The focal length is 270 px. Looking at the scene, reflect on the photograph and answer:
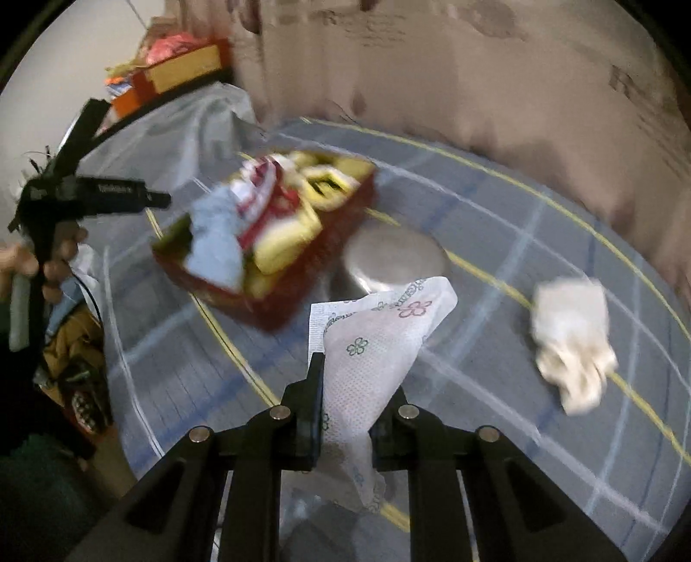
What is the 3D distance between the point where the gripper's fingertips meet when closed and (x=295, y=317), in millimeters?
111

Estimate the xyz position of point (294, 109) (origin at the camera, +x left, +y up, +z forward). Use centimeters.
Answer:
(12.8, 47.1, 55.3)

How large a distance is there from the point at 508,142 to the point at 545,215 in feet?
0.460

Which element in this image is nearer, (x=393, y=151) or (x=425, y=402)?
(x=425, y=402)

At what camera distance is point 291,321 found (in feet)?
0.744

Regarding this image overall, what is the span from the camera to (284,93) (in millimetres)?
505

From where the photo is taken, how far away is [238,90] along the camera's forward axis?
669 mm

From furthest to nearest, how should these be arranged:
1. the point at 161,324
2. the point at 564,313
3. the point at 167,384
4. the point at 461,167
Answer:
1. the point at 461,167
2. the point at 161,324
3. the point at 167,384
4. the point at 564,313

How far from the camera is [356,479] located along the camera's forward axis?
0.076 meters

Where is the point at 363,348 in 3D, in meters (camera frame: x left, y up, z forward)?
(-0.007, -0.020, 0.098)

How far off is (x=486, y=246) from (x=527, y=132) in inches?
9.38

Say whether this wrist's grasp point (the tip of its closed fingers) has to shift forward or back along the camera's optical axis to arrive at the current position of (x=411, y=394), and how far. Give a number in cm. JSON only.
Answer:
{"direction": "forward", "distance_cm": 5.4}

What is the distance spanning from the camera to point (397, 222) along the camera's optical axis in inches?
11.77

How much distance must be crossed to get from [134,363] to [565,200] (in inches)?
24.37

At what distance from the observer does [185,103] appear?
1.890 feet

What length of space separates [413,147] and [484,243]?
0.840 ft

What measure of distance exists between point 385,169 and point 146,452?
0.460 m

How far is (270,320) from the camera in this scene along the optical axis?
0.207m

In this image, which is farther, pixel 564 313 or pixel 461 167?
pixel 461 167

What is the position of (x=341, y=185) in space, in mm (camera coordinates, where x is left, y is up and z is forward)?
(4, 122, 283)

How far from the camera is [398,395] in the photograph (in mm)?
87

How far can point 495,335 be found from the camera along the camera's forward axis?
0.205 m

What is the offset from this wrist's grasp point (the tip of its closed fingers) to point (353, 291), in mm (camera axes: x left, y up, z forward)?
(-6, 39, 78)

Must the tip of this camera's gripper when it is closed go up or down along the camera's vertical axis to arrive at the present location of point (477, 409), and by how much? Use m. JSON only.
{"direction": "down", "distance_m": 0.051}

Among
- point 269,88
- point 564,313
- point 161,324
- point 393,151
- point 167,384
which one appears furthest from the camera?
point 269,88

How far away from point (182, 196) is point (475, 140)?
20.80 inches
